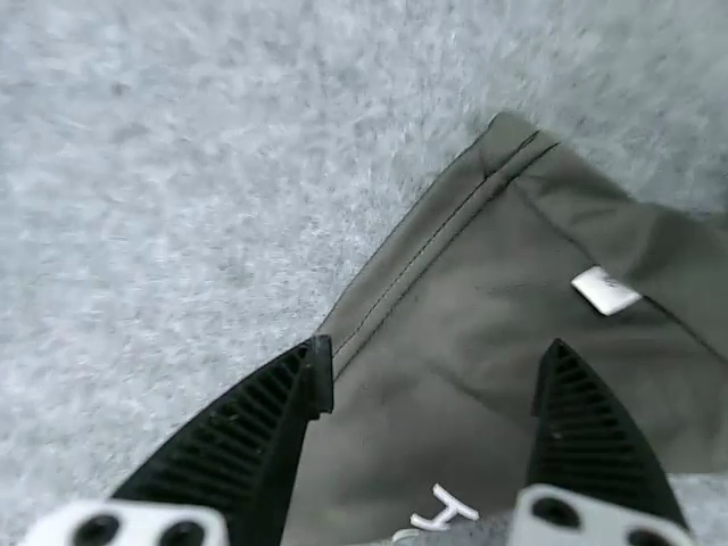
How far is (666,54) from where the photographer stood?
0.539 ft

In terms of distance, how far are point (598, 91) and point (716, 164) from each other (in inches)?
1.95

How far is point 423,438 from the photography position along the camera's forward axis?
0.629 feet

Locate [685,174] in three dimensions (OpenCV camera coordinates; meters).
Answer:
(0.113, -0.032, 0.175)

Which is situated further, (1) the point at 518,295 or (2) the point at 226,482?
(1) the point at 518,295

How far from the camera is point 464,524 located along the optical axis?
207 millimetres

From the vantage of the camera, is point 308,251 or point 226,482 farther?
point 308,251

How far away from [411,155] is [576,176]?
5.4 centimetres

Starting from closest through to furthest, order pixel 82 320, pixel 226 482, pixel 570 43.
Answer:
pixel 226 482 < pixel 570 43 < pixel 82 320

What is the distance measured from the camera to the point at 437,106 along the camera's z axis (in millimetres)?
168

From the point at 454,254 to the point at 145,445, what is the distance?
140mm

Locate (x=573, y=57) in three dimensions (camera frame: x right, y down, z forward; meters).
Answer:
(0.070, -0.066, 0.164)

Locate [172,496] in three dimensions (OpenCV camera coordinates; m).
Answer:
(-0.028, 0.036, 0.082)

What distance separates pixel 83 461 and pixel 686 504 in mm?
249

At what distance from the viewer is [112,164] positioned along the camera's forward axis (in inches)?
6.73

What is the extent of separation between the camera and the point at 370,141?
17.1 centimetres

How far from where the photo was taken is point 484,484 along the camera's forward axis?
0.644 feet

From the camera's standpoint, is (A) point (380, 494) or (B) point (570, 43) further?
(A) point (380, 494)

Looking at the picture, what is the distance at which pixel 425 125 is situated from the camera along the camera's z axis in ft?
0.556

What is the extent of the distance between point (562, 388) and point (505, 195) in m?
0.086

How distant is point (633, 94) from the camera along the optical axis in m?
0.167

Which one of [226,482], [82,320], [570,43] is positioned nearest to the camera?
[226,482]
